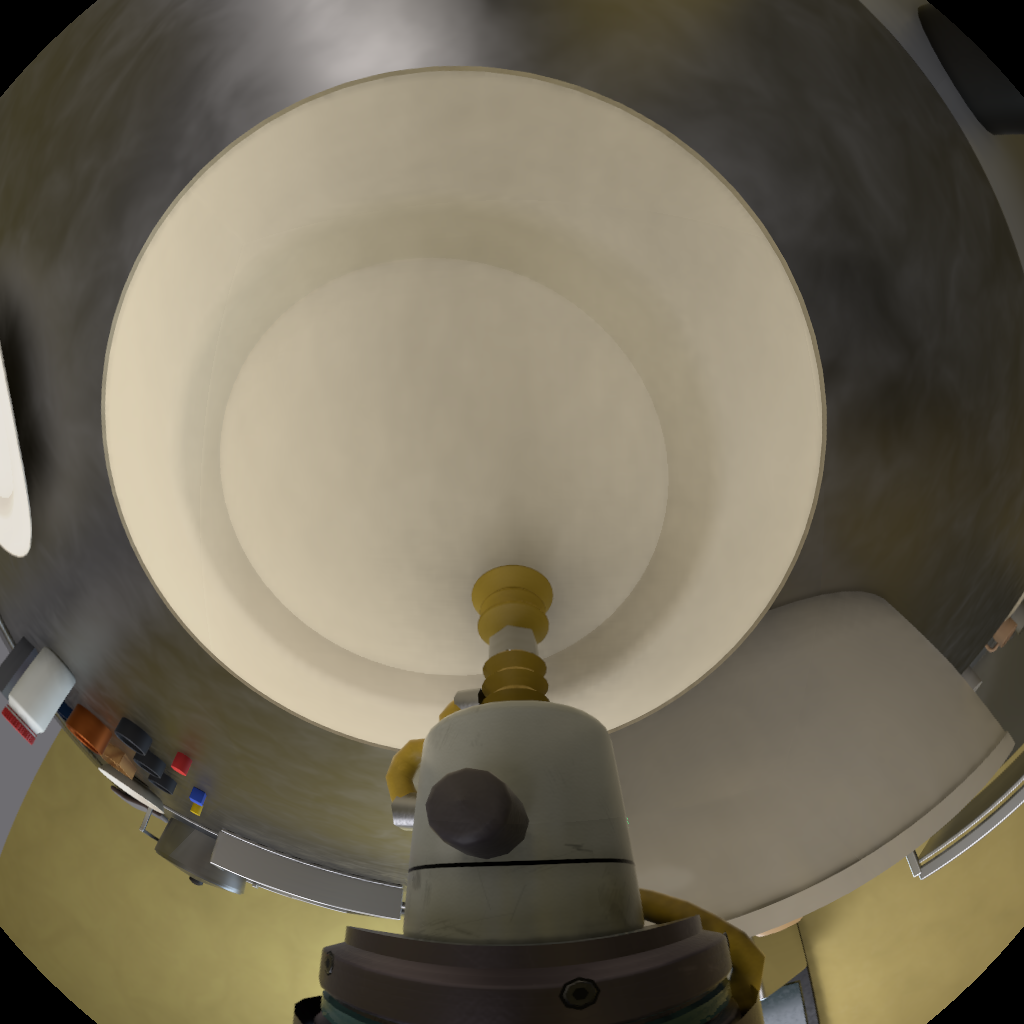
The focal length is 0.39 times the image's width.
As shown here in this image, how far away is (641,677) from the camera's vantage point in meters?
0.124

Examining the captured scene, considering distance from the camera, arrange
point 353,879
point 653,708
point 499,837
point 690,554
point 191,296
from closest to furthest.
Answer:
point 499,837, point 191,296, point 690,554, point 653,708, point 353,879

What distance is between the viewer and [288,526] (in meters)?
0.106

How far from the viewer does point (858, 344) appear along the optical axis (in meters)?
0.137

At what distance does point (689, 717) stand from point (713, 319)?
0.204 m

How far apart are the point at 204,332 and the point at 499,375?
0.248 feet

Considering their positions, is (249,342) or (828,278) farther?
(828,278)

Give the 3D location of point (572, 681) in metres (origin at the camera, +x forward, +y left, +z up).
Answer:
(0.129, -0.021, -0.059)

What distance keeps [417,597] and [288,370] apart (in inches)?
2.99

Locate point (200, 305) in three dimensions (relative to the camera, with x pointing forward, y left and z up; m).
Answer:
(0.065, 0.074, 0.049)

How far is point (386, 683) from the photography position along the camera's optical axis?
5.25 inches

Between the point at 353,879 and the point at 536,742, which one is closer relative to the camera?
the point at 536,742

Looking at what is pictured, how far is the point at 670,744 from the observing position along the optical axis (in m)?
0.182

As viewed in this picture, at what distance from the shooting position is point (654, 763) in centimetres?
17.8

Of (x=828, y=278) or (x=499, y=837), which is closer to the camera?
(x=499, y=837)

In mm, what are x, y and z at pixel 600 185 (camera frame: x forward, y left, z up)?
(58, -17, 64)

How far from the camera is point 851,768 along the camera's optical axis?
11.0 centimetres

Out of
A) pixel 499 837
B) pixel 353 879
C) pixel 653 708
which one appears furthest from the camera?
pixel 353 879

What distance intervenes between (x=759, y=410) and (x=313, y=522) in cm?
12.3

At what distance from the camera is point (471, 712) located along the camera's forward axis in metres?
0.065

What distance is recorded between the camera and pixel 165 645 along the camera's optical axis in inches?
9.37

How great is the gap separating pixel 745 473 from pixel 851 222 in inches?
6.80

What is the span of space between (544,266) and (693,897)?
237 mm
